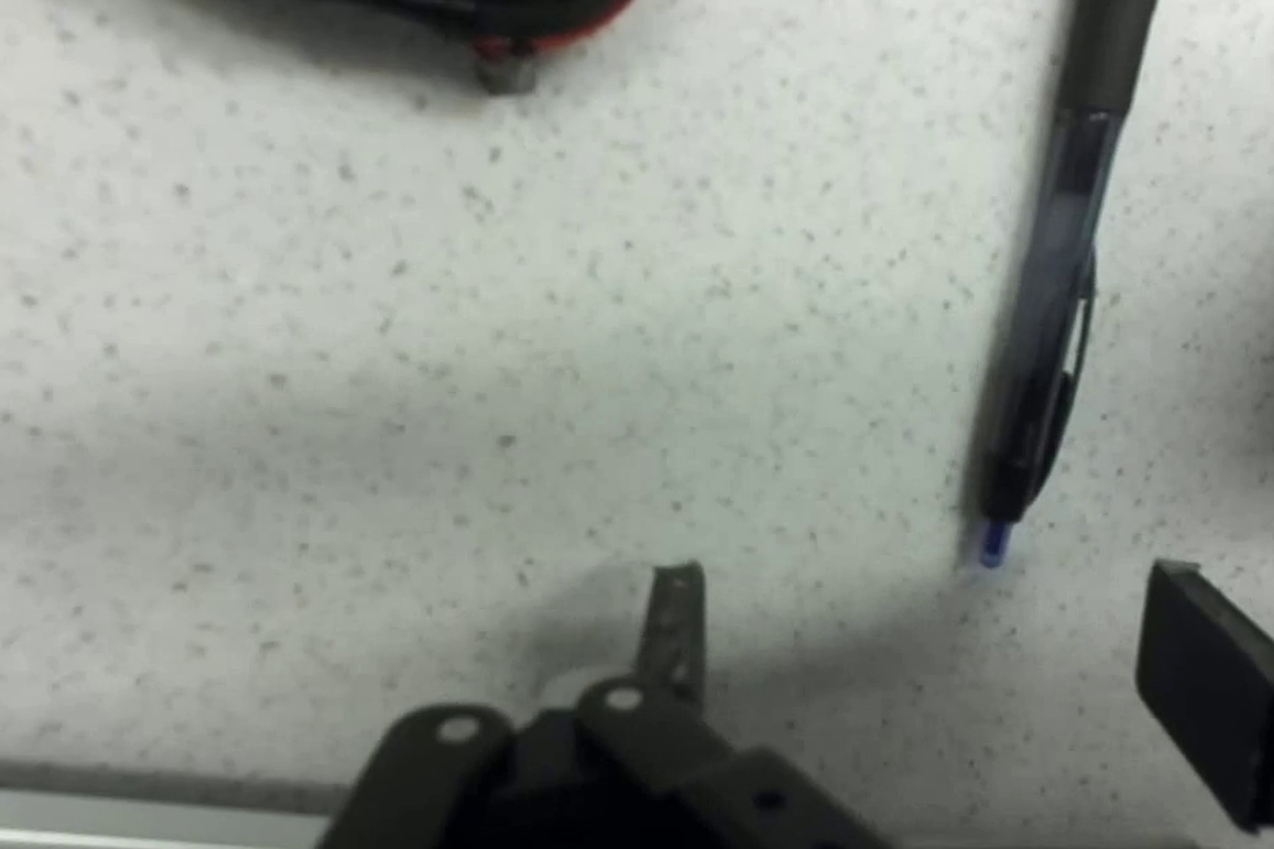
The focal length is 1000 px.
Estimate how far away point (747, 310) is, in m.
0.166
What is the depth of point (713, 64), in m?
0.151
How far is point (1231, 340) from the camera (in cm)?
19.5
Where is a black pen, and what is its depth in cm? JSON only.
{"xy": [1021, 457], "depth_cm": 18.3}
